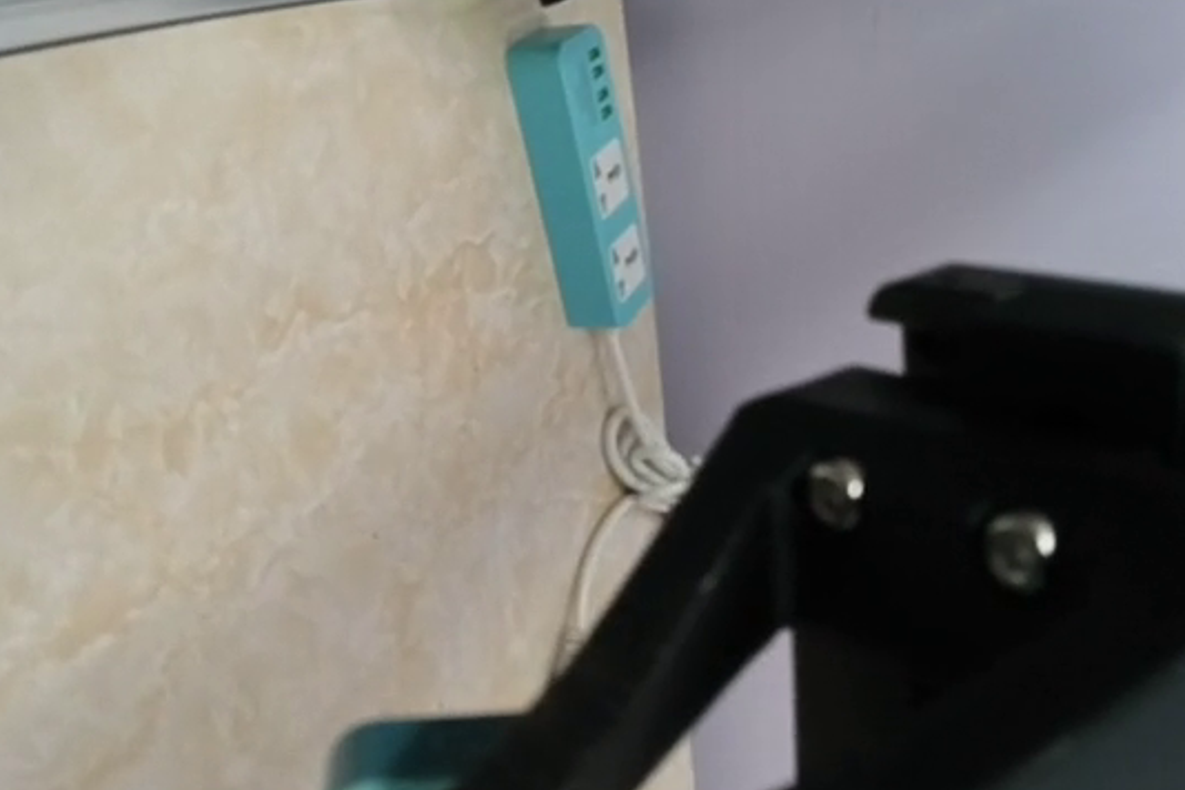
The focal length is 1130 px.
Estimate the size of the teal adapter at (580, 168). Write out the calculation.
Real size ≈ 15.9 cm
Endpoints: (551, 29), (614, 326)
Apparent size = √((614 - 551)² + (326 - 29)²) = 304 px
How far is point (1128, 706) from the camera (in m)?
0.070
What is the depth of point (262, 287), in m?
0.420
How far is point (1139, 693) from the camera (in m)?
0.070
